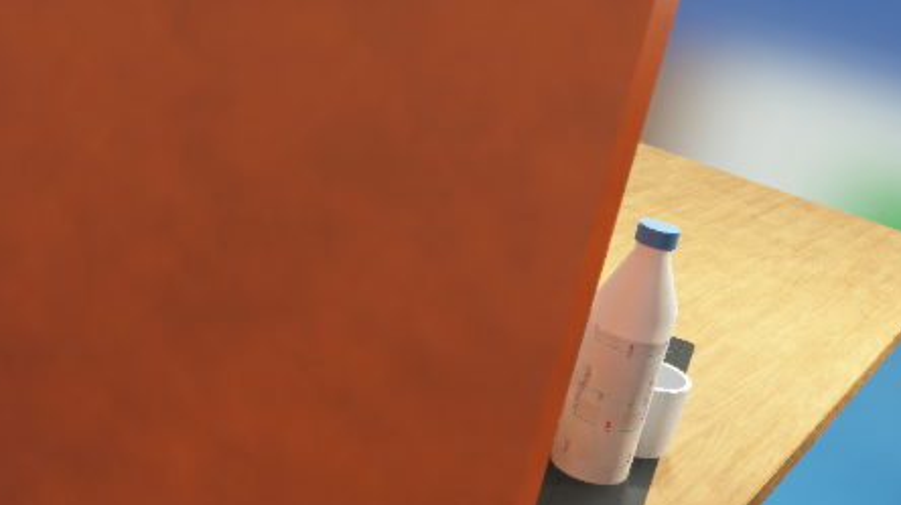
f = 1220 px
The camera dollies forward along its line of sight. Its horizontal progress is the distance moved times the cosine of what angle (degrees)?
17
